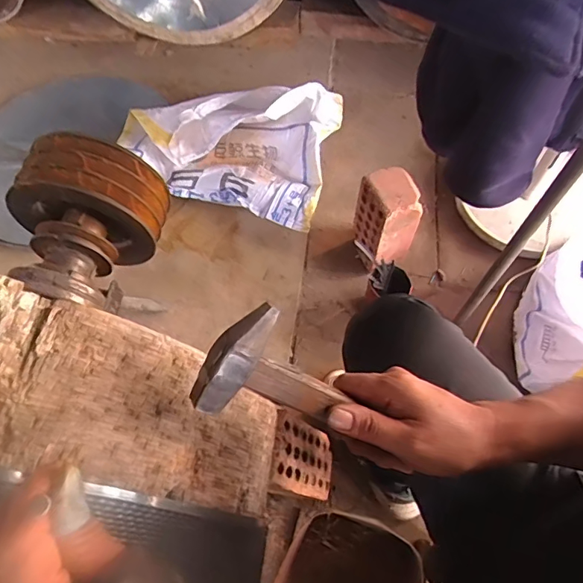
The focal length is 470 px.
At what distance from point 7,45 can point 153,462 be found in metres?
1.479

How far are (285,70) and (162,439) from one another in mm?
1174

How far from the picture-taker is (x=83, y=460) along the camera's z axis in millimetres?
299

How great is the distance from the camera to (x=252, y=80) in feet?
4.202

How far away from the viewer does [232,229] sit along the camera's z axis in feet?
3.481

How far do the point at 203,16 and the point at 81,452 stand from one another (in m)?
1.052

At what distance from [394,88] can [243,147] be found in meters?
0.432

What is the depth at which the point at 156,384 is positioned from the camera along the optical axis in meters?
0.344

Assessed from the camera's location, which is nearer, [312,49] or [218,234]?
[218,234]

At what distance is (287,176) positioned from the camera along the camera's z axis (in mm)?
1086

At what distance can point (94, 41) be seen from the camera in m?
1.303

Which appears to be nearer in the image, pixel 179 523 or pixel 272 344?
pixel 179 523

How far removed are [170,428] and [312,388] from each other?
0.109m

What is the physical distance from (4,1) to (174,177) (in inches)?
25.88

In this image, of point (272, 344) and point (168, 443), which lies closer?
point (168, 443)

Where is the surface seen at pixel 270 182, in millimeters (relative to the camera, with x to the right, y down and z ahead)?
(-46, -244, 1048)

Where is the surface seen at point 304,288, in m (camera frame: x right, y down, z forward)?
(0.028, -0.006, 1.018)

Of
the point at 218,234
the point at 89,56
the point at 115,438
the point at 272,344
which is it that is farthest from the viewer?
the point at 89,56

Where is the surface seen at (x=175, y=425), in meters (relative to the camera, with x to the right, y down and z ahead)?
(-0.087, 0.100, 0.350)

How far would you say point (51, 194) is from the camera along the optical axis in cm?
57.3

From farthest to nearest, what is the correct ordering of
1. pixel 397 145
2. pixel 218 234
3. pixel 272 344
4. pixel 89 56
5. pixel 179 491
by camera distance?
1. pixel 89 56
2. pixel 397 145
3. pixel 218 234
4. pixel 272 344
5. pixel 179 491

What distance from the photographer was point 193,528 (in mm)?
344

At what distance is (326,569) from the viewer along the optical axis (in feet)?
1.557
